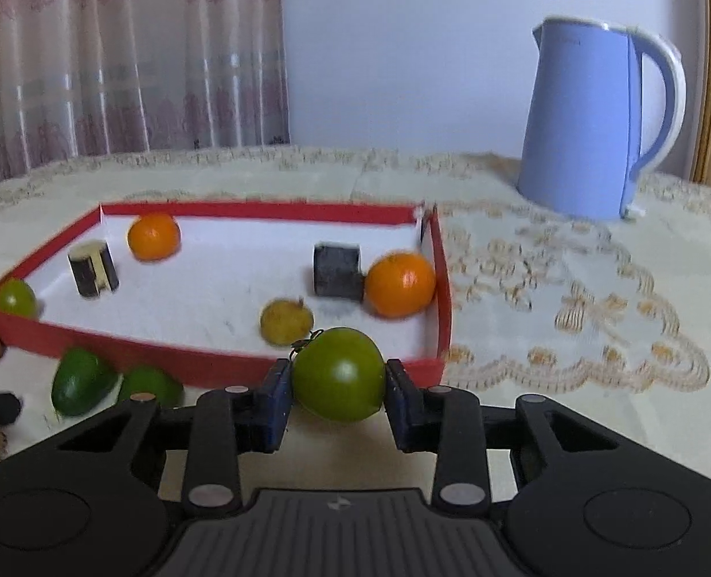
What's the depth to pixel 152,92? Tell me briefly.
In this image, the depth of pixel 152,92 is roughly 95.1 cm.
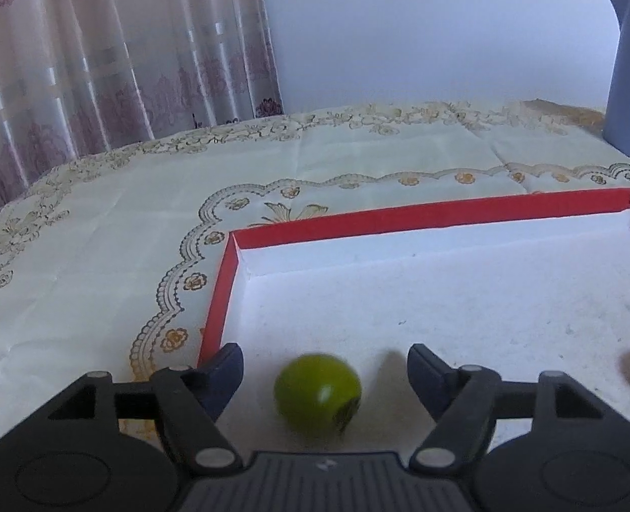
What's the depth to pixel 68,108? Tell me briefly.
In this image, the depth of pixel 68,108 is roughly 63.8 cm.
